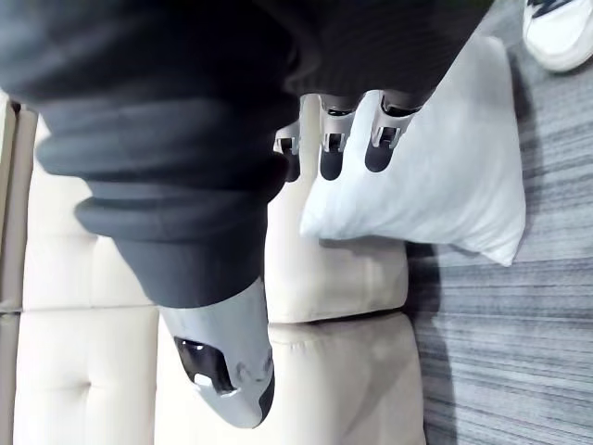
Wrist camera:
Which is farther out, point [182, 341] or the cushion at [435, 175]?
The cushion at [435, 175] sits farther back.
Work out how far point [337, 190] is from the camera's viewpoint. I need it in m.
It's about 0.366 m away.
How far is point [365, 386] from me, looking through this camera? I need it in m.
I'd estimate 0.475 m.
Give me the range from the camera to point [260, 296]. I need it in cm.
It's about 6.9 cm away.
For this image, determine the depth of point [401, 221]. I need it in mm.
407 mm or so.
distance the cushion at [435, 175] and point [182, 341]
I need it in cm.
Best guess: 39.9 cm.
